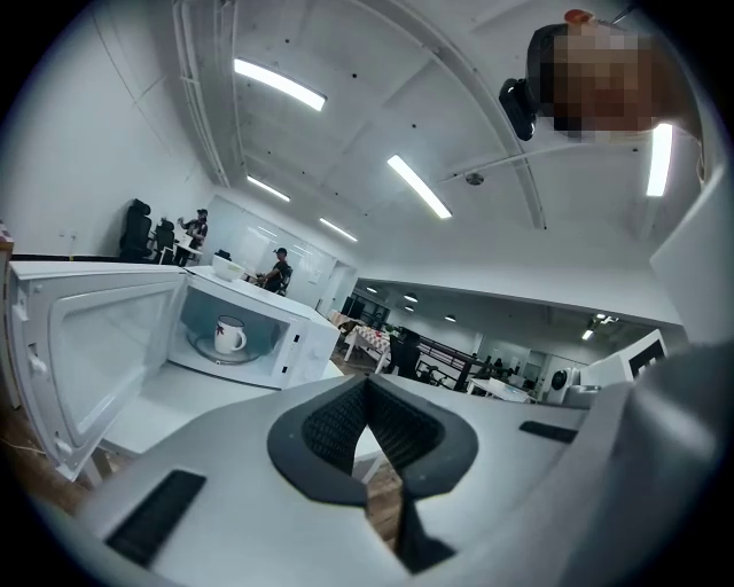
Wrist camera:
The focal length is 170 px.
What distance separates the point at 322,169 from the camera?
358.9cm
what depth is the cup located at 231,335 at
40.1cm
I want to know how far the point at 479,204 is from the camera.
256.8cm
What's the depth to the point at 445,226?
359.5cm
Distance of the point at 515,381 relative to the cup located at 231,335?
544.1cm
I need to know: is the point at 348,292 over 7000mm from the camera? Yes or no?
no
